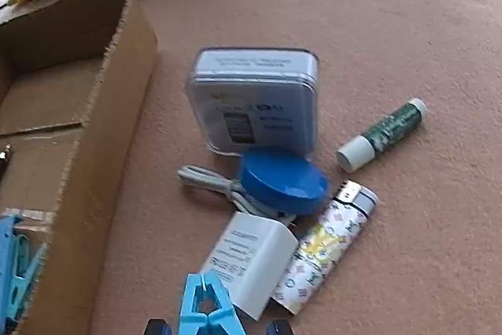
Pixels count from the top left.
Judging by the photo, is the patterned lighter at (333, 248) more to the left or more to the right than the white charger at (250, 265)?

Right.

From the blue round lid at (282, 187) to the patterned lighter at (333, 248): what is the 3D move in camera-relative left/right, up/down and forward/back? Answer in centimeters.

Right: 2.9cm; down: 3.1cm; forward: 0.5cm.

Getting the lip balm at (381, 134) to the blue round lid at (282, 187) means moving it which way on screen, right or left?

Left.

